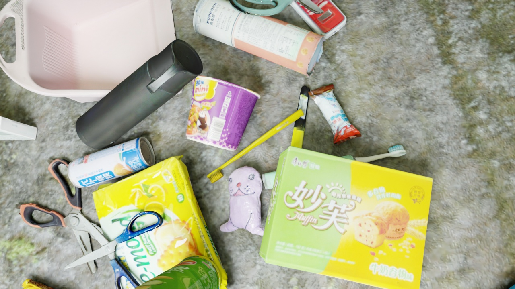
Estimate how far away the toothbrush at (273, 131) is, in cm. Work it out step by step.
Opposite edges: (209, 179), (303, 111)
Real span across the line of sight ≈ 18.9 cm
Apparent span = √((303 − 209)² + (179 − 111)²) = 116 px
Focal length ≈ 370 px
Depth = focal length × real span ÷ apparent span = 370 × 18.9 ÷ 116 = 60.3 cm
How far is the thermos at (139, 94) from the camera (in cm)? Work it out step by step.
Opposite edges: (81, 140), (196, 51)
Real span across the line of sight ≈ 22.5 cm
Apparent span = √((196 − 81)² + (140 − 51)²) = 145 px
Depth = focal length × real span ÷ apparent span = 370 × 22.5 ÷ 145 = 57.4 cm
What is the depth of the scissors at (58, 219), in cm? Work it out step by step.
Opposite edges: (16, 207), (96, 268)
Real span across the line of sight ≈ 17.5 cm
Apparent span = √((96 − 16)² + (268 − 207)²) = 101 px
Depth = focal length × real span ÷ apparent span = 370 × 17.5 ÷ 101 = 64.1 cm
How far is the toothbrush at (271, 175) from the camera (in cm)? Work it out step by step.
Opposite edges: (262, 182), (403, 147)
Real span across the line of sight ≈ 22.6 cm
Apparent span = √((403 − 262)² + (182 − 147)²) = 145 px
Depth = focal length × real span ÷ apparent span = 370 × 22.6 ÷ 145 = 57.7 cm
